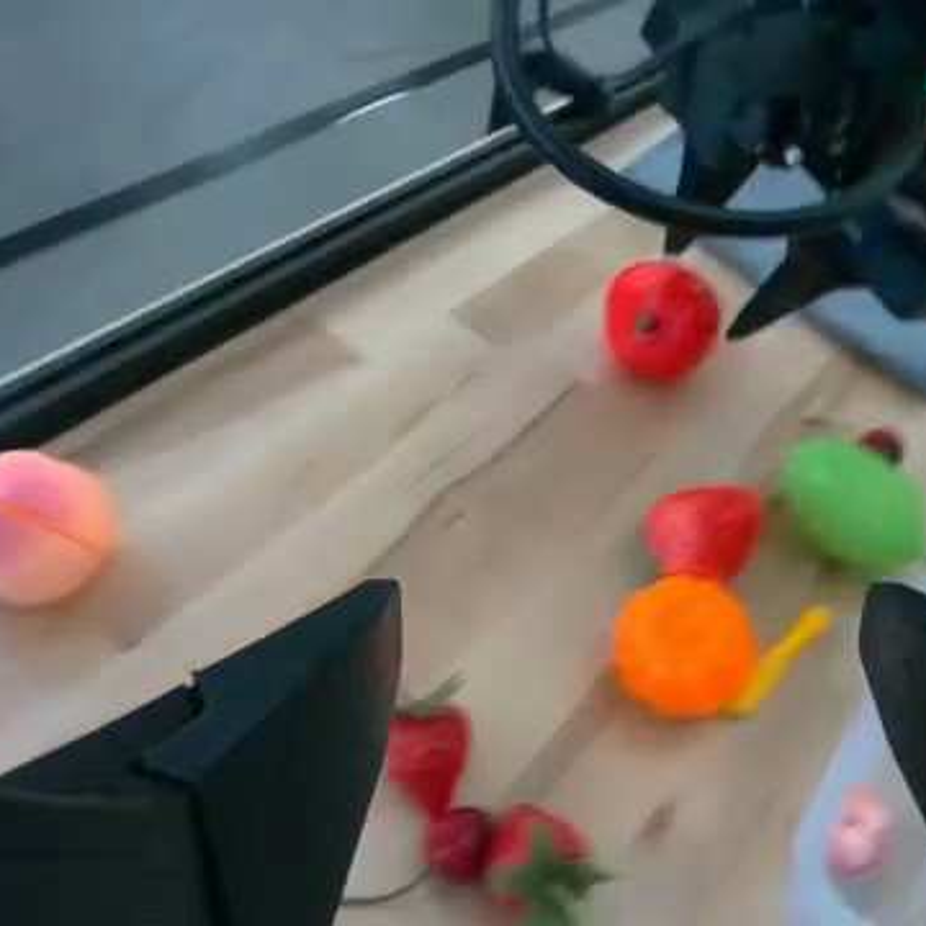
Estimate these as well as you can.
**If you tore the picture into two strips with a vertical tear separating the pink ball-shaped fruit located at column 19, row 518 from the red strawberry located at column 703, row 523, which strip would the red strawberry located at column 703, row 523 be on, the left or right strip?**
Right

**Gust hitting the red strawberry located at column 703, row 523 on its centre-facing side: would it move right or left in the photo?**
Right

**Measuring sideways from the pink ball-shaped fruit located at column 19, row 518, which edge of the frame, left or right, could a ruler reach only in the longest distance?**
Right

